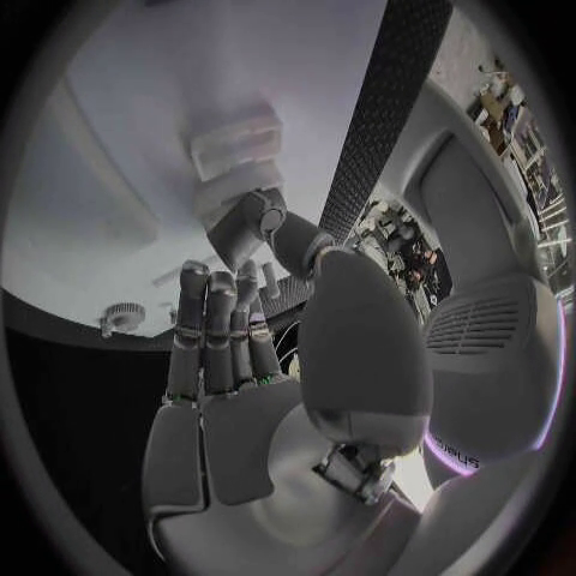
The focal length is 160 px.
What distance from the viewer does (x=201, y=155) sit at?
7.9 centimetres

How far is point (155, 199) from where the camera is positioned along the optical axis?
0.089 m

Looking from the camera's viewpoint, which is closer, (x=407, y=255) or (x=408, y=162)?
(x=408, y=162)

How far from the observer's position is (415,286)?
204.6cm

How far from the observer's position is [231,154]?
8.8cm

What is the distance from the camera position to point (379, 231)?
1.955 m

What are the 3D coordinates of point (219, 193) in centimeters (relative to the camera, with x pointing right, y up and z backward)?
(-4.9, 5.7, -10.9)

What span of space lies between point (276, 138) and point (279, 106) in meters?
0.018

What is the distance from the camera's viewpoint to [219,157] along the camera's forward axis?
0.086 metres

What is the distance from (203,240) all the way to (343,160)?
0.159 meters

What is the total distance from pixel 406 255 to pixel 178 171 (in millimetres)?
2922

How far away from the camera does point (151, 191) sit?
3.23 inches

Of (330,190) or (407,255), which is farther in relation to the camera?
(407,255)

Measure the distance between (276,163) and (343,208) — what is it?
0.470 ft

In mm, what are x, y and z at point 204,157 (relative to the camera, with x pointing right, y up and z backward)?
(-50, 65, -81)

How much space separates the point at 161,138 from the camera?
6.1 cm

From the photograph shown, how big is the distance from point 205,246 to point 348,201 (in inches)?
7.66

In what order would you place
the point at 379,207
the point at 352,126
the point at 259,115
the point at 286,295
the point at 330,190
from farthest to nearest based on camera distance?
the point at 379,207 → the point at 286,295 → the point at 330,190 → the point at 352,126 → the point at 259,115

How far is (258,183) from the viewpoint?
0.362 feet

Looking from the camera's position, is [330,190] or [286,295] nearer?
[330,190]

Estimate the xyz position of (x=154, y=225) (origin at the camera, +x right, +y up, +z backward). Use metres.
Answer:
(-0.107, 0.041, -0.104)

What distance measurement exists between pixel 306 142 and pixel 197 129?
0.081m

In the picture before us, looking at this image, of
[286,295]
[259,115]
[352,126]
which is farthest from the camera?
[286,295]
